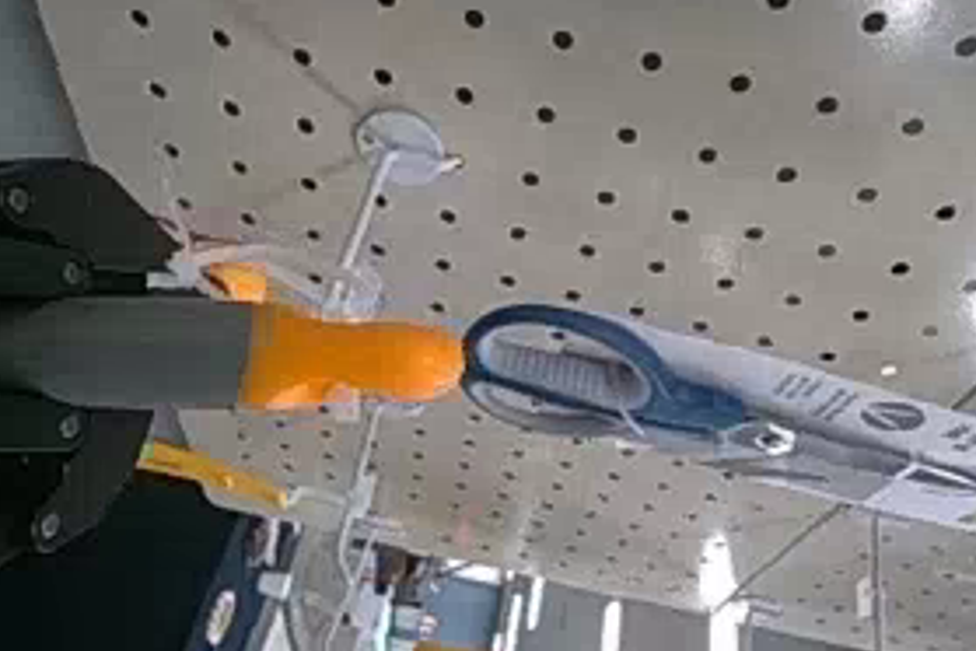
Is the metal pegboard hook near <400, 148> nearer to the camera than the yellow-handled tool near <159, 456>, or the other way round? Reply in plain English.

The nearer one is the metal pegboard hook.

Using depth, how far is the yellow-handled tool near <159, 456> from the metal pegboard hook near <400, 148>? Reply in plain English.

Looks like 0.213 metres.

